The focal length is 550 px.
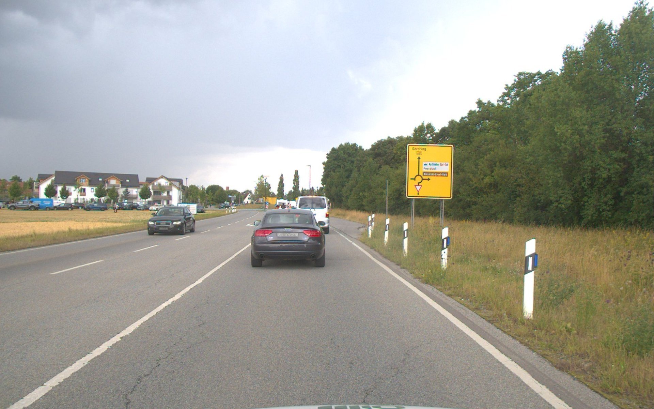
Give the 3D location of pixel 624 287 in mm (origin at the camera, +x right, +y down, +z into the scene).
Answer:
(5059, 1427, 9509)

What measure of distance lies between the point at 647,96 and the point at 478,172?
13.6 meters

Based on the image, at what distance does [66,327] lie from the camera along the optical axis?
684 cm

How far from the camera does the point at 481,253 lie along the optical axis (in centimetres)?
1692

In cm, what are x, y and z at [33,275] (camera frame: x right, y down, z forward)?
(-648, 155, 1193)

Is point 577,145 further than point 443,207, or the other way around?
point 443,207

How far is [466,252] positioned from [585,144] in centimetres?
1558

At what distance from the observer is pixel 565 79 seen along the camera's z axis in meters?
27.4

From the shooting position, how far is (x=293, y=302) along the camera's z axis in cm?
849

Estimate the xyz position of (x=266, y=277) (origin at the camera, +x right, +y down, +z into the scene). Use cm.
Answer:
(-138, 152, 1152)

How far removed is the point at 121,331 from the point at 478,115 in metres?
63.4

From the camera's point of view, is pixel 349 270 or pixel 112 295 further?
pixel 349 270

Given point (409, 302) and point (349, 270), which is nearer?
point (409, 302)

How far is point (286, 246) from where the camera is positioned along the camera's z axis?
494 inches

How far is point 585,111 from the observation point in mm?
23841

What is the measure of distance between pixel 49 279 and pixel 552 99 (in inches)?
835

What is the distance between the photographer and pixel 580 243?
16581mm

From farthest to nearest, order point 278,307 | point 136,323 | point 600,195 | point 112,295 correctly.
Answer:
1. point 600,195
2. point 112,295
3. point 278,307
4. point 136,323

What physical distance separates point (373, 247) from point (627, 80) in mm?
13784

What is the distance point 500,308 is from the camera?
7.99 meters

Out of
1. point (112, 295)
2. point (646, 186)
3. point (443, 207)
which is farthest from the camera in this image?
point (443, 207)

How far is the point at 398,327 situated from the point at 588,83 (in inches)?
881

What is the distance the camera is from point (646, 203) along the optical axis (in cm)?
2323
